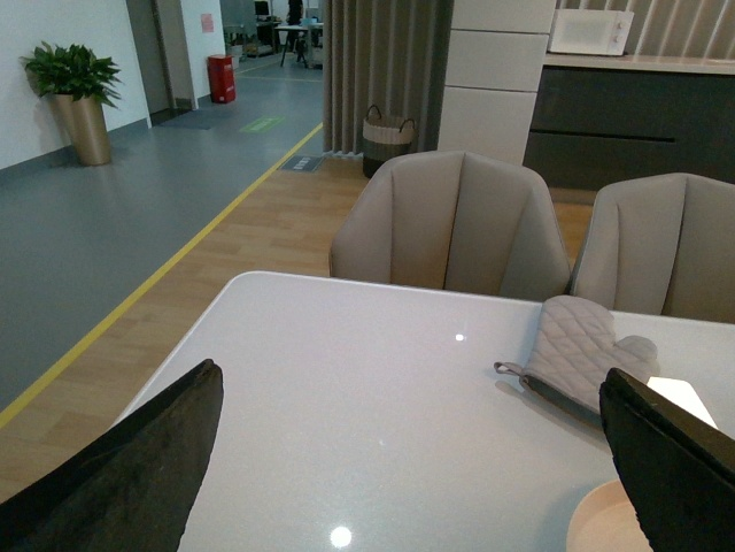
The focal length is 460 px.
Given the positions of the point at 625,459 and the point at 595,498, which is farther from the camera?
the point at 595,498

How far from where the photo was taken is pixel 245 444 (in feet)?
1.660

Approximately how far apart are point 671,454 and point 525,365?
584 millimetres

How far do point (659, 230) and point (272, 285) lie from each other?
2.256 feet

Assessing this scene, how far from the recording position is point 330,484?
0.463 meters

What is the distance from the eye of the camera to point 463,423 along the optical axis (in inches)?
21.16

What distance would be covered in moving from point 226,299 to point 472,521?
1.676 ft

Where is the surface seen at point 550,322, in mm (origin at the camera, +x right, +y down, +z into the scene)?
(264, 58, 658)

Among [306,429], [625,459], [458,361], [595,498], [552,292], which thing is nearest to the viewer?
[625,459]

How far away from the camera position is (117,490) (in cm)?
6.5

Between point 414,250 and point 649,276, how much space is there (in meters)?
0.429

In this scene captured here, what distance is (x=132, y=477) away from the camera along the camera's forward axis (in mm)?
68

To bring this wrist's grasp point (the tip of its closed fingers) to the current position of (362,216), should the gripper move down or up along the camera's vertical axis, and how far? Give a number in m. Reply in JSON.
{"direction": "up", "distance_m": 0.143}

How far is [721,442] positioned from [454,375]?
54.6 centimetres

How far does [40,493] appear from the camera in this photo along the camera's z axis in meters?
0.062

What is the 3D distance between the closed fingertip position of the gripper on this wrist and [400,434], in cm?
44.8

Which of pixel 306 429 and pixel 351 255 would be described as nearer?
pixel 306 429

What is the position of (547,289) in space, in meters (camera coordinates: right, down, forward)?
(0.317, 0.012, 0.805)

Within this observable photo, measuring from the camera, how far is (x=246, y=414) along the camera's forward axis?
54.5 cm

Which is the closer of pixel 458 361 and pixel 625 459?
pixel 625 459

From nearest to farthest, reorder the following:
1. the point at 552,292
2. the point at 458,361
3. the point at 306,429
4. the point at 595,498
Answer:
1. the point at 595,498
2. the point at 306,429
3. the point at 458,361
4. the point at 552,292

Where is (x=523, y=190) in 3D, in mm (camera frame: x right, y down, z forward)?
(277, -163, 813)

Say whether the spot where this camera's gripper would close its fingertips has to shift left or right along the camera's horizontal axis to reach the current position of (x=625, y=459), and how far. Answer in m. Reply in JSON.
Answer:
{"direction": "right", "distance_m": 0.041}

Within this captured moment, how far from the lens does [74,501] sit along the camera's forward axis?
60 millimetres

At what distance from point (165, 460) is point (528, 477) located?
47.8 cm

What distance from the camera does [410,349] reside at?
2.158 feet

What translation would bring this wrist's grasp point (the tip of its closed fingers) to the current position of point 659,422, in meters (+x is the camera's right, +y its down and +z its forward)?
(0.043, 0.004, -0.021)
